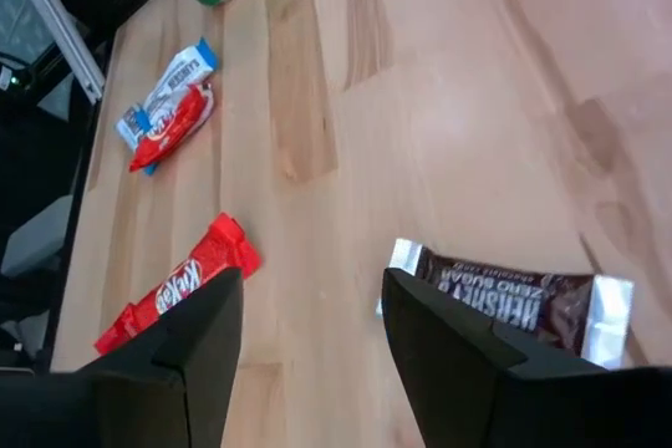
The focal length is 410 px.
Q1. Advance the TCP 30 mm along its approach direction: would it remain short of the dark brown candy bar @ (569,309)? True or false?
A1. false

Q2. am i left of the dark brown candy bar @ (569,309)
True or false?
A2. true

